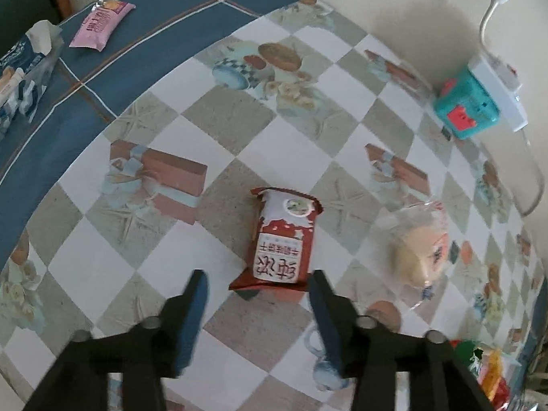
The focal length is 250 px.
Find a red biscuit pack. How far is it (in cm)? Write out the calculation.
Pixel: (282, 242)
Edges: (268, 286), (289, 189)
Span in pixels = sqrt((289 - 268)^2 + (286 - 189)^2) = 99 px
Real span ≈ 7.1 cm
Depth = focal length * real span / span in pixels = 250 * 7.1 / 99 = 17.9 cm
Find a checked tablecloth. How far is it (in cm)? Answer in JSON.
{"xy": [217, 117], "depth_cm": 21.0}
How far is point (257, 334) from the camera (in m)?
0.176
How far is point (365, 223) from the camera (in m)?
0.211
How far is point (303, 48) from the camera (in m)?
0.250
